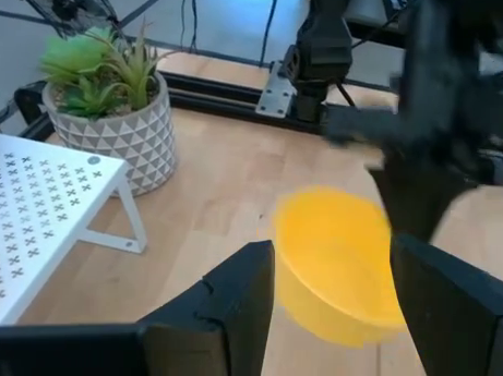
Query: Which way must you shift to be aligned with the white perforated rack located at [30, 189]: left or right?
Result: For the white perforated rack located at [30, 189], it's left.
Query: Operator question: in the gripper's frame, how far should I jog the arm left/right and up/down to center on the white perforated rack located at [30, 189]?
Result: In the end effector's frame, pointing the fingers straight at the white perforated rack located at [30, 189] calls for a shift of 22.5 cm to the left and 4.5 cm down.
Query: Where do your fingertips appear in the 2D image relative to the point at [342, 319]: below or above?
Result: The fingertips appear above the point at [342, 319] in the 2D image.
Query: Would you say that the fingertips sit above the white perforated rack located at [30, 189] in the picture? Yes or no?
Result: No.
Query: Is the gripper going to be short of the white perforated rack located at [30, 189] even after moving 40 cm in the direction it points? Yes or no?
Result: No.
